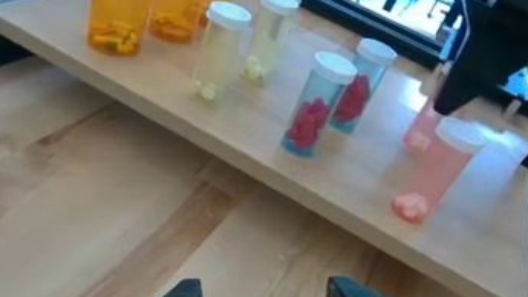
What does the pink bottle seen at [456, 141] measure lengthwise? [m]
0.06
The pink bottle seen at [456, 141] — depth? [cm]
26
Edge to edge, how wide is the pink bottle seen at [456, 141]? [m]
0.02
